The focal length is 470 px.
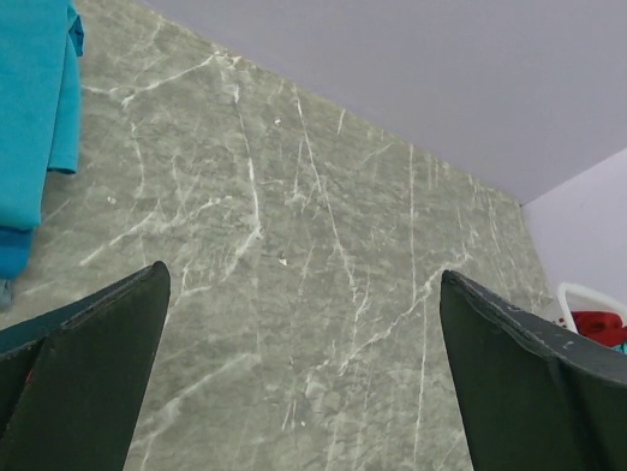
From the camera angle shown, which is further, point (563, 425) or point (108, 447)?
point (108, 447)

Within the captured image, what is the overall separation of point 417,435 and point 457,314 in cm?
41.7

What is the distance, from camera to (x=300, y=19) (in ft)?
1.891

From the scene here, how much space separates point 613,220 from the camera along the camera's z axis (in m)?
0.836

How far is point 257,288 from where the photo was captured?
45.6 cm

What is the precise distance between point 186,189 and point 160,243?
0.226 ft

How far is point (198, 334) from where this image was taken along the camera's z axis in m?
0.397

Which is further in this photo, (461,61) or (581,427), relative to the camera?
(461,61)

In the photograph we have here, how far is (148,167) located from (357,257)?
10.20 inches

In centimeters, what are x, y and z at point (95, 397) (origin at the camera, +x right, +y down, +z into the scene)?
(-4.8, 3.6, 10.4)

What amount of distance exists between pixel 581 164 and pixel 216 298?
2.545 ft

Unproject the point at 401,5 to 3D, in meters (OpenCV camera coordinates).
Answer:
(0.109, -0.285, 0.570)

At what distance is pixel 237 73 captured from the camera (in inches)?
23.12

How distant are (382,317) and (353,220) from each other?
0.420 feet

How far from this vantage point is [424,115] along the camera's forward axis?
2.425 ft

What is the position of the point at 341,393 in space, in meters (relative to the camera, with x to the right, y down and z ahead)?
(0.028, 0.153, 0.460)

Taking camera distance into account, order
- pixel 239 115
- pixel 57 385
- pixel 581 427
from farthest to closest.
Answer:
pixel 239 115, pixel 57 385, pixel 581 427

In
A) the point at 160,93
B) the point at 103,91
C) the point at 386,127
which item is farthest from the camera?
the point at 386,127

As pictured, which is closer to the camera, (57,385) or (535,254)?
(57,385)

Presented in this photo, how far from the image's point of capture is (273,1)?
1.815 feet

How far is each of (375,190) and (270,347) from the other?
304mm

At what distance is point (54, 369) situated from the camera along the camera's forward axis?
0.290ft

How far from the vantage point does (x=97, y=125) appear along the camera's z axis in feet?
1.406
